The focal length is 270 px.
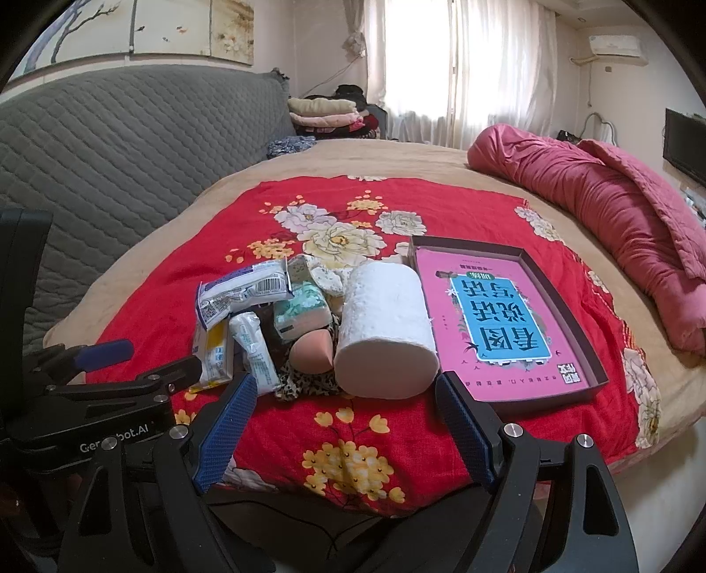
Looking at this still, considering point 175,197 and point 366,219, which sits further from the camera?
point 175,197

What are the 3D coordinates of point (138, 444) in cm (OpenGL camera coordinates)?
(-7.2, -4.9, -6.3)

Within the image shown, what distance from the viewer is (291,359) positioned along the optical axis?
252 mm

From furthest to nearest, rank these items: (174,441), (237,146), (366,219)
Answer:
(237,146), (366,219), (174,441)

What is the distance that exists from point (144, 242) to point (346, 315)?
634 mm

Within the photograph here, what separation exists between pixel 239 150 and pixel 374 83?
1.94m

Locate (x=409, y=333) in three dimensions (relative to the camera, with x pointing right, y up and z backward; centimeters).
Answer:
(5.0, -2.6, -21.9)

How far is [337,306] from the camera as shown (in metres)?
0.29

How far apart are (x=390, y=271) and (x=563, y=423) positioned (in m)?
0.26

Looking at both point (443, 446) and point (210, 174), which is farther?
point (210, 174)

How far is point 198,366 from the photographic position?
15.6 centimetres

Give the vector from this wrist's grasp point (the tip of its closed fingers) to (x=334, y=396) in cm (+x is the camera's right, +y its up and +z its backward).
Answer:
(-1.5, -5.7, -12.7)

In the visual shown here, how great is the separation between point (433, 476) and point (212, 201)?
34.60 inches

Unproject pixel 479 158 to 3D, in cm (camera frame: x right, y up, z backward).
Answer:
(60.3, 66.3, -102.2)

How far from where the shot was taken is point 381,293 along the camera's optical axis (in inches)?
10.11

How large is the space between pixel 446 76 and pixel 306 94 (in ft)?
4.80

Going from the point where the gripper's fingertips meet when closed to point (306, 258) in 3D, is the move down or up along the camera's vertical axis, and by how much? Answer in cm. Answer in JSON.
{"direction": "up", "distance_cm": 8.2}

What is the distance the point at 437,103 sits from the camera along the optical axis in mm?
2152

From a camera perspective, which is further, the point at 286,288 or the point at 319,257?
the point at 319,257

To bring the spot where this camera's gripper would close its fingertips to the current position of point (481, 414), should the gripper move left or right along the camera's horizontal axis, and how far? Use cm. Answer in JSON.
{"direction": "right", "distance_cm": 4.6}

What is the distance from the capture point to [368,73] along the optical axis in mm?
2006

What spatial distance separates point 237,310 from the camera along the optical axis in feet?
0.82

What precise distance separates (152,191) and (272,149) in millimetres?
915

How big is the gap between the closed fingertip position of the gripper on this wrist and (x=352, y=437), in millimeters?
129

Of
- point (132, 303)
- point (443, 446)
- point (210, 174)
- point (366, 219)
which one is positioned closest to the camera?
point (443, 446)

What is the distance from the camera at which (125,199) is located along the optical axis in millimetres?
513

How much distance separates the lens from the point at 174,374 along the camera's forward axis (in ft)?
0.42
